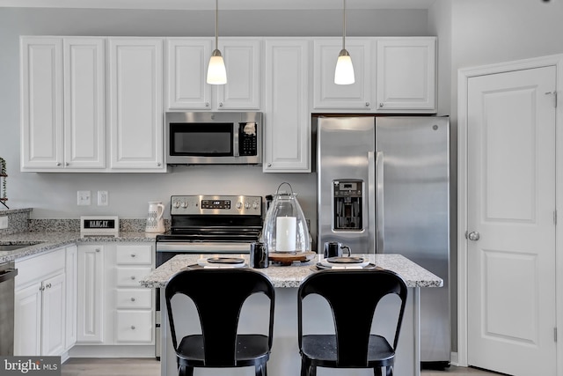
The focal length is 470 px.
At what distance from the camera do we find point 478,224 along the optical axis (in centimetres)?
324

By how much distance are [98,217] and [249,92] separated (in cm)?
152

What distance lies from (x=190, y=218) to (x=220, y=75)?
1736 millimetres

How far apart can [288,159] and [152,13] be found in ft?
5.53

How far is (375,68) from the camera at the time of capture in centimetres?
355

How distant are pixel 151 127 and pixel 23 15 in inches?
59.7

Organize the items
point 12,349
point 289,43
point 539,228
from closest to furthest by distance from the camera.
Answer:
1. point 12,349
2. point 539,228
3. point 289,43

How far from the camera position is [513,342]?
311 cm

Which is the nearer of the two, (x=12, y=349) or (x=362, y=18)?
(x=12, y=349)

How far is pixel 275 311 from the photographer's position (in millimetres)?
2041

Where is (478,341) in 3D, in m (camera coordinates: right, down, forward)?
(1.35, 1.05, 3.25)

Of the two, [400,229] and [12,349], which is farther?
[400,229]

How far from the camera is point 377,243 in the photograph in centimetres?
321

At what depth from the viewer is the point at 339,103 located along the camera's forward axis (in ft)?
11.7

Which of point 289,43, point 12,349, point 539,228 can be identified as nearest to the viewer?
point 12,349

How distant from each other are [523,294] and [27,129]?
12.1ft

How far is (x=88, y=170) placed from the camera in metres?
3.60

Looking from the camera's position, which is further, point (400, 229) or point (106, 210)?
point (106, 210)

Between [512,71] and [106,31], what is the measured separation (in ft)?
10.2

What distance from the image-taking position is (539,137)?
3.01 metres

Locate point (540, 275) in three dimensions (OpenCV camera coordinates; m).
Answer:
(1.64, 0.55, 2.99)

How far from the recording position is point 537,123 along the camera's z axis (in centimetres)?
302

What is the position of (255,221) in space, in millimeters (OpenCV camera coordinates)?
(-209, 269, 3809)
